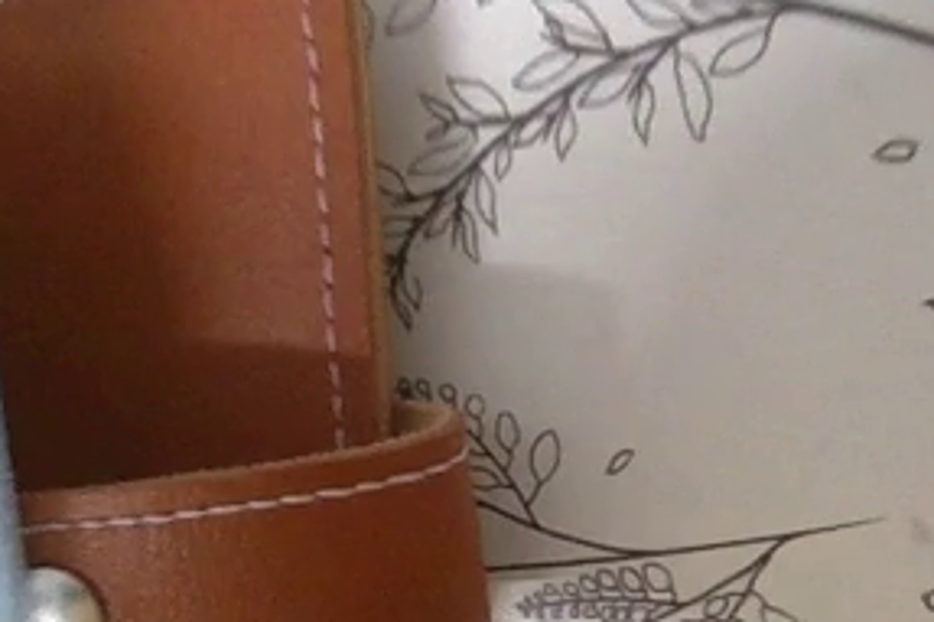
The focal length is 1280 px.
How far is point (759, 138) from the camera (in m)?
0.102
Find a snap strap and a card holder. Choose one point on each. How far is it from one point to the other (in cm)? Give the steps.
Snap strap: pixel (271, 594), depth: about 10.1 cm
Card holder: pixel (180, 197), depth: about 10.9 cm
Offset in the image plane: about 3.4 cm
Depth offset = 10.9 - 10.1 = 0.8 cm
Distance = sqrt(offset in the image plane^2 + depth offset^2) = sqrt(3.4^2 + 0.8^2) = 3.5 cm
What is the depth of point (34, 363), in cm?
11.5
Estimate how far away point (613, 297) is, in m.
0.109
